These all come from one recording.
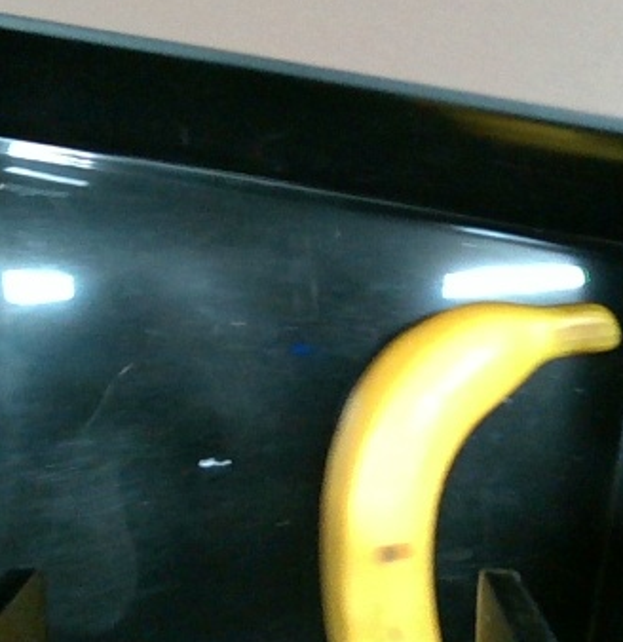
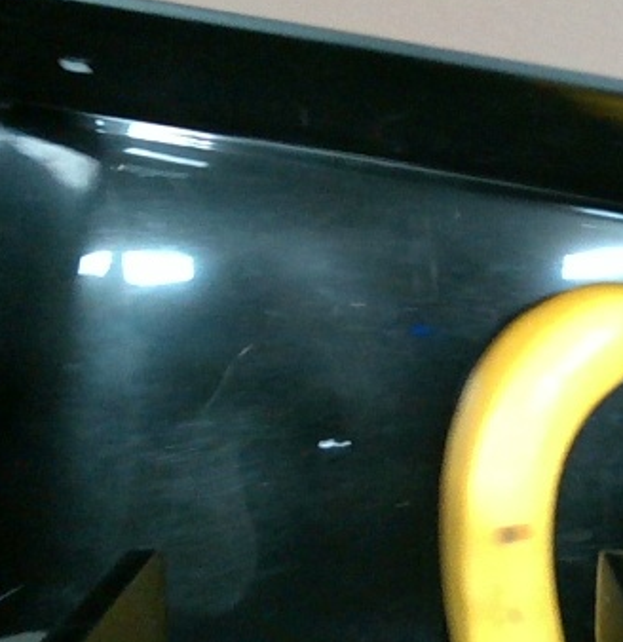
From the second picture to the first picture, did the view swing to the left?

no

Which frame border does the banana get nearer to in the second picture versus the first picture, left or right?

right

